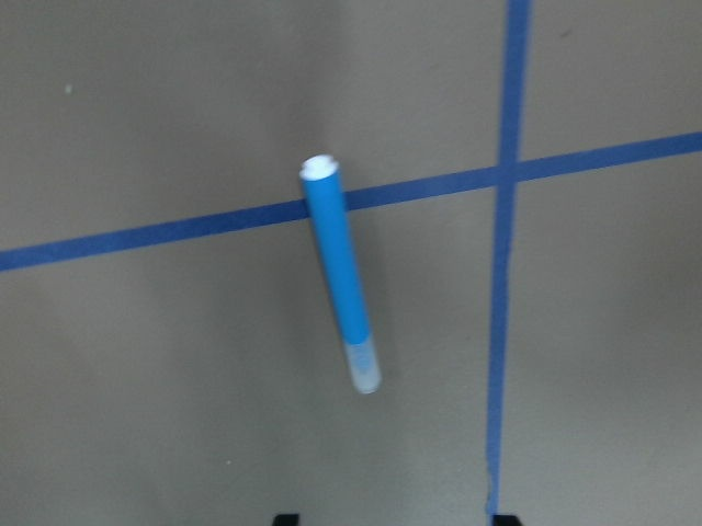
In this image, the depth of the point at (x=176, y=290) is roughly 25 cm.
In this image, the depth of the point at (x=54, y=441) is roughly 28 cm.
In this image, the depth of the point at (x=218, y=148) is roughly 21 cm.
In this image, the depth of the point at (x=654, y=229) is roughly 26 cm.
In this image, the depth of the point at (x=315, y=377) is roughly 28 cm.
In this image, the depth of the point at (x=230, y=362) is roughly 27 cm.
